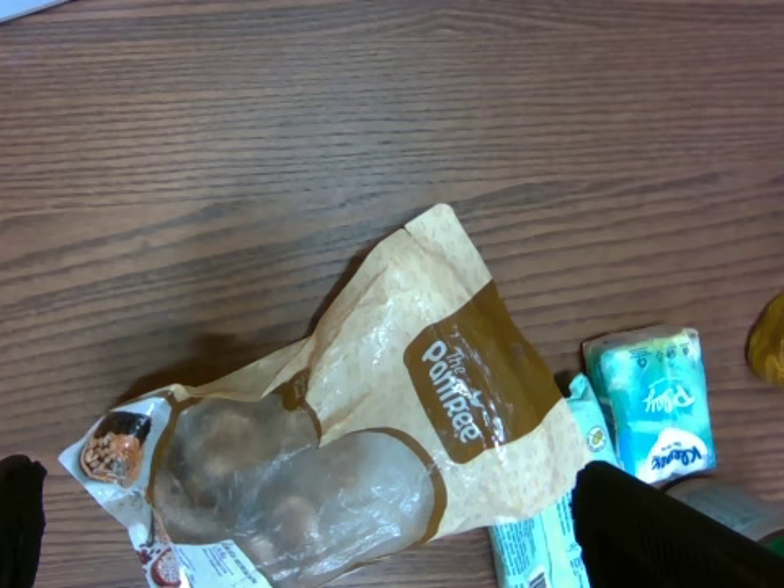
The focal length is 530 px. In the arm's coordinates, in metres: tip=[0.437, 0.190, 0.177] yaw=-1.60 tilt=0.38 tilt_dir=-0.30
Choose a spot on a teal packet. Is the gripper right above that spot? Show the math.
Teal packet: pixel (538, 549)
Where the gripper would land: (285, 335)
Gap right in the picture ≈ 0.128 m
Gap up in the picture ≈ -0.107 m
Picture right, in the arm's axes = (cos(yaw), sin(yaw)) = (cos(-1.60), sin(-1.60)) = (-0.029, -1.000)
Picture up, in the arm's axes = (-sin(yaw), cos(yaw)) = (1.000, -0.029)
Move = gap right * picture right + gap up * picture up = 0.128 * (-0.029, -1.000) + (-0.107) * (1.000, -0.029) = (-0.111, -0.125) m
New position = tip + move = (0.437, 0.190) + (-0.111, -0.125) = (0.326, 0.065) m
Distance to move = sqrt((-0.111)^2 + (-0.125)^2) = 0.167 m
Lined up (within 0.02 m)? 0.167 >= 0.02, so no
